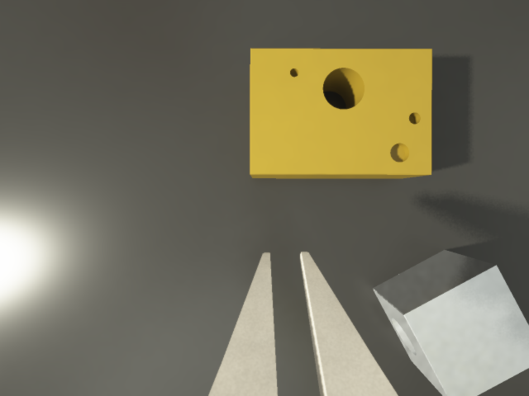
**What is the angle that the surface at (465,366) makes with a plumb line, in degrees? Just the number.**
90

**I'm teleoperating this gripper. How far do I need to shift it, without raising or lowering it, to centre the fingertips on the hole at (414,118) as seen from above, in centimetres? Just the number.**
11

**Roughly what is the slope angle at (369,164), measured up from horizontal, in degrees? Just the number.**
0

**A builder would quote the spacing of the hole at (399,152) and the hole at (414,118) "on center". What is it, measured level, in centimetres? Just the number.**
2

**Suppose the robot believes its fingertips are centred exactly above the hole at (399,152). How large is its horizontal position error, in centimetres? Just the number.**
9

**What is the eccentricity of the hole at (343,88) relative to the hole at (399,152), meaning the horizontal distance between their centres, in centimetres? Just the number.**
5

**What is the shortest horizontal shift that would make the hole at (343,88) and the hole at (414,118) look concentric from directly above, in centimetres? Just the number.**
5

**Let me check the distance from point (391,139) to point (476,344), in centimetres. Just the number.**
13

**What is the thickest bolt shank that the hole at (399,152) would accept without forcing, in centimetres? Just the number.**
1

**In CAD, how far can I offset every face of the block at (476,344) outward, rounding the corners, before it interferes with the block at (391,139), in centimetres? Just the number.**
6

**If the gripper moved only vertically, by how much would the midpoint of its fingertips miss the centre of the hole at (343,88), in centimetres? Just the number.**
10

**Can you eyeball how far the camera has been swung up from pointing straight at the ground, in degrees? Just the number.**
0

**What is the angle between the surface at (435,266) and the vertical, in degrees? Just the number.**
0

